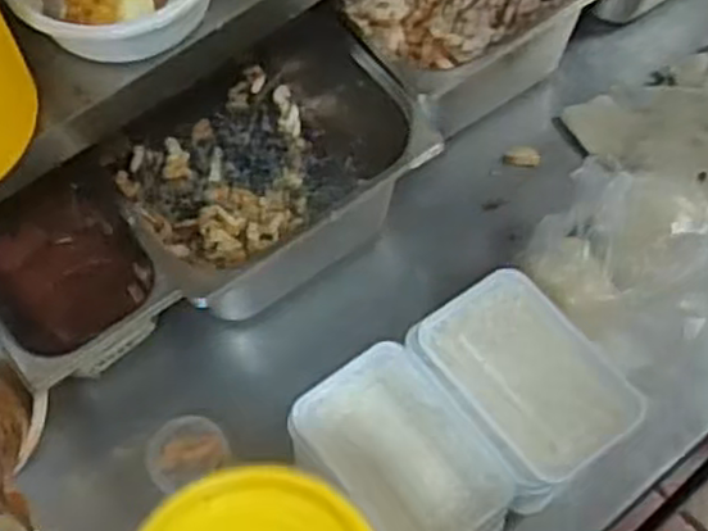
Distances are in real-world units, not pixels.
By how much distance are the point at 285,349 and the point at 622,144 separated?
408 millimetres

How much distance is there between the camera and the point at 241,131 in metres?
0.997

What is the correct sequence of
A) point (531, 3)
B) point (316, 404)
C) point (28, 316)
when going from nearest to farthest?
point (316, 404), point (28, 316), point (531, 3)

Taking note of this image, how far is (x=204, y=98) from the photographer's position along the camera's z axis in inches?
39.90

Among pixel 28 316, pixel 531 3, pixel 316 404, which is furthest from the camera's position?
pixel 531 3

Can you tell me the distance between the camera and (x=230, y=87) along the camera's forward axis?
1.019 meters

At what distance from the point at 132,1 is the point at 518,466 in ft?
1.538

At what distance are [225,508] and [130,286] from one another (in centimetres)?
34.9

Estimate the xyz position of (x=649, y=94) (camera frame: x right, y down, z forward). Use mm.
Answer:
(316, -181, 1019)

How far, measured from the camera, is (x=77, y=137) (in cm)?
75.2

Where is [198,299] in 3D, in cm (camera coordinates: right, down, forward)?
(-12.8, 2.9, 76.6)

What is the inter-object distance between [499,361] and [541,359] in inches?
1.32

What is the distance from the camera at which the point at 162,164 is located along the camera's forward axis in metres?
0.980

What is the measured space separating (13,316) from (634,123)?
2.121ft

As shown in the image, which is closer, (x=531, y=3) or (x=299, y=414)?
(x=299, y=414)

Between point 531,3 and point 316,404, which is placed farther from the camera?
point 531,3

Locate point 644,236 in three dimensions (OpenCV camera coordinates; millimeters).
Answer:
(257, -24, 833)

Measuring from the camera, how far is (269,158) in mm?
985

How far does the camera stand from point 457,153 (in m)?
0.993

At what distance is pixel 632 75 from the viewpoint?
41.31 inches

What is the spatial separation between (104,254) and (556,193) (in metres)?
0.443

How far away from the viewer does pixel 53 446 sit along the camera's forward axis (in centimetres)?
85.2
